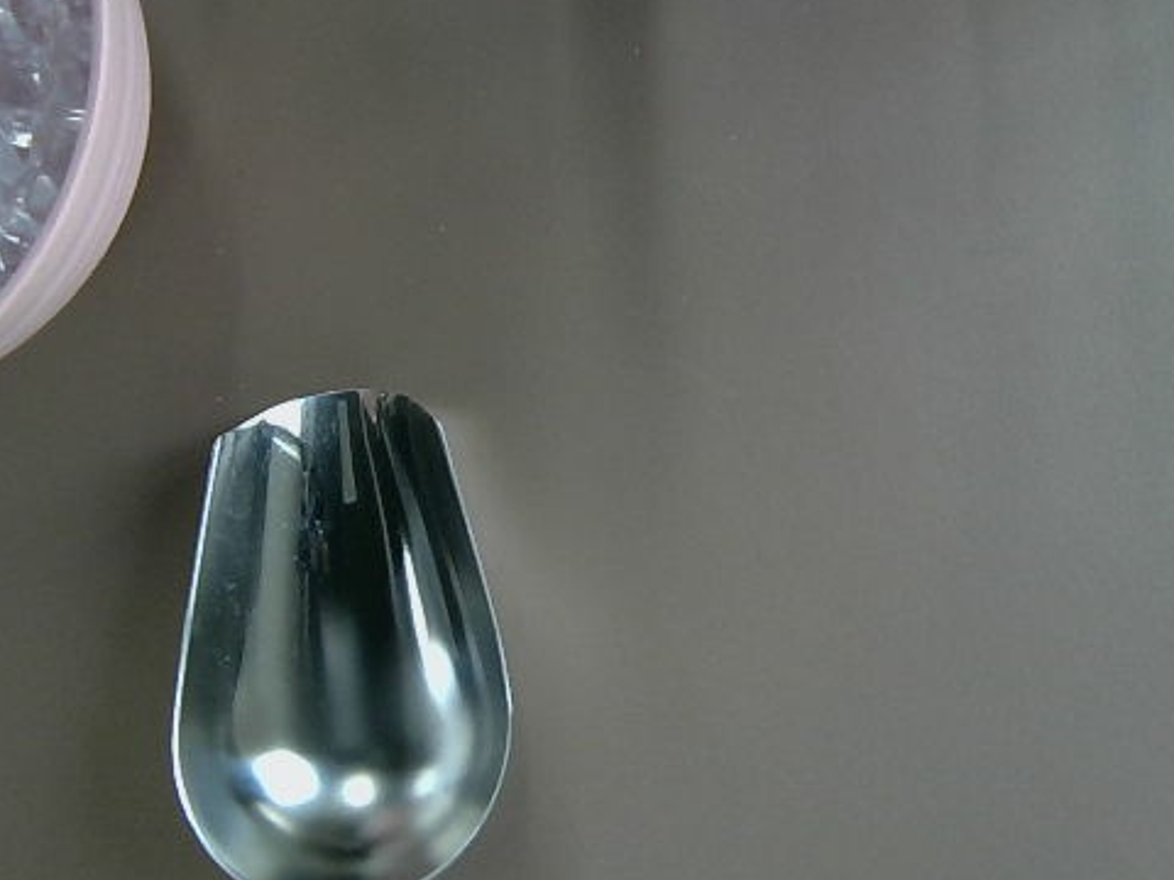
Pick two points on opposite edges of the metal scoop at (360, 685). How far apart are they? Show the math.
Actual span: about 9.7 cm
Opposite edges: (177, 685), (507, 685)
Span in pixels = 507 - 177 = 330 px
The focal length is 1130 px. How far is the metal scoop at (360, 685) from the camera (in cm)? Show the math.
Distance = focal length * actual span / span in pixels = 1130 * 9.7 / 330 = 33.2 cm
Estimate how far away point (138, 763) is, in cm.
36.7
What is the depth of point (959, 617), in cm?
36.3
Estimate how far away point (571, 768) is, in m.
0.365
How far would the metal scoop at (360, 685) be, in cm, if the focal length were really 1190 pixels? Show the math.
Distance = focal length * actual span / span in pixels = 1190 * 9.7 / 330 = 35.0 cm
